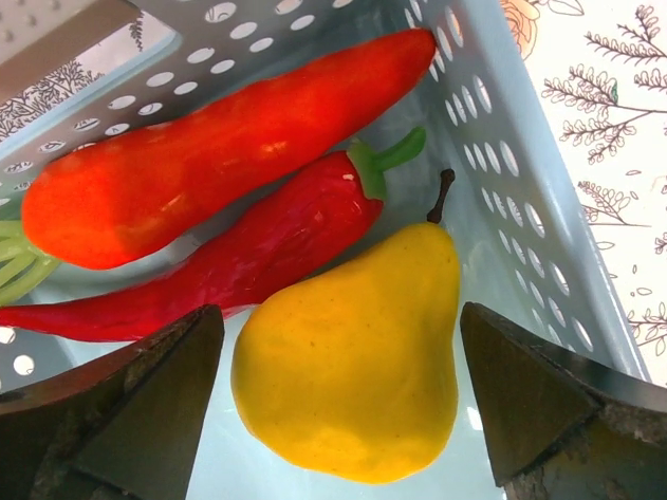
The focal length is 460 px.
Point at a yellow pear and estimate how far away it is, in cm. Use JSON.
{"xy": [344, 383], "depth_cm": 12.6}
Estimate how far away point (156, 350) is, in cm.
10.2
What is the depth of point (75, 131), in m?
0.144
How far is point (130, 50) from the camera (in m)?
0.172
